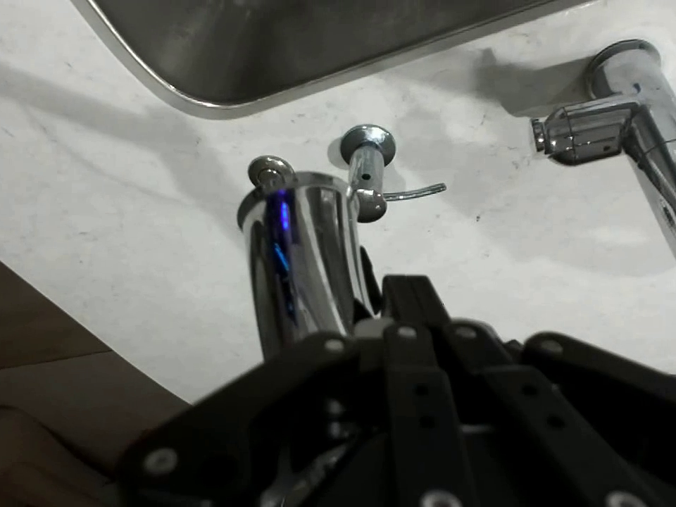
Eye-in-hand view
The spot at pixel (626, 268) or the spot at pixel (378, 153): which one is farther away from the camera?

spot at pixel (626, 268)

How far into the scene is the spot at pixel (17, 462), counting from the camera, in cm? No need to be exact. Leave out the unit.

382

quick check: the spot at pixel (173, 205) or the spot at pixel (624, 71) closer to cam?

spot at pixel (624, 71)

For my depth test, please say which of the spot at pixel (385, 383) and the spot at pixel (52, 264) is the farther object.

spot at pixel (52, 264)

Estimate the distance that separates the spot at pixel (17, 462) and the spot at pixel (624, 71). Use cm. No need to be exact. Leave out the unit.

467

Distance of the spot at pixel (173, 205) relative to the spot at pixel (378, 153), in cm? No need to be exact. Leave out the unit.

24

